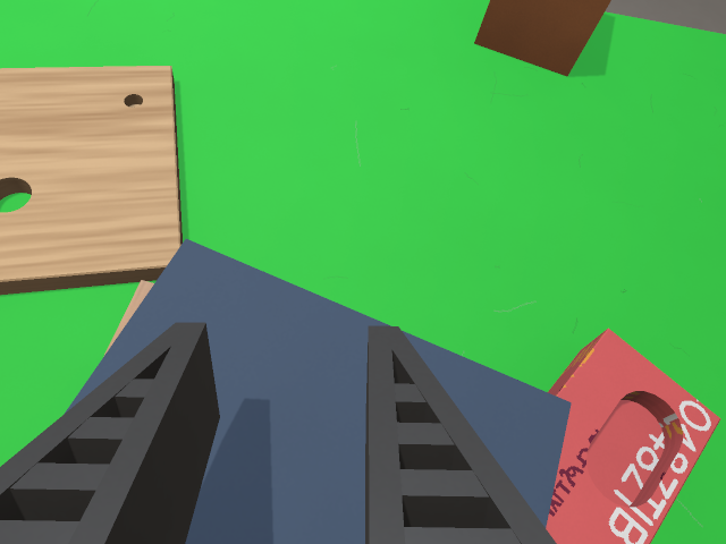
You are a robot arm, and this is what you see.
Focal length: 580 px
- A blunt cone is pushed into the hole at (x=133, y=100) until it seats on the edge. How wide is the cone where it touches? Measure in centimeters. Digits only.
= 0.7
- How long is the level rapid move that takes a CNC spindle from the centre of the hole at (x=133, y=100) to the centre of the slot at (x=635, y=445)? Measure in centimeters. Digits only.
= 21.5
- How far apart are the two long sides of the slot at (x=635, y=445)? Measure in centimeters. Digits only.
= 2.2
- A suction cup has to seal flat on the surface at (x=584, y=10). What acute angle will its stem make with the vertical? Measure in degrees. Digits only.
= 90
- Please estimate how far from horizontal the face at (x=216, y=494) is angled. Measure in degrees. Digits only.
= 0
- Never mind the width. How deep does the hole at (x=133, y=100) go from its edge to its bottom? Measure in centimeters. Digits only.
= 0.5
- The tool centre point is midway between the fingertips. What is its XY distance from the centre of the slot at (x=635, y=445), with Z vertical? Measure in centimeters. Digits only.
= 10.6
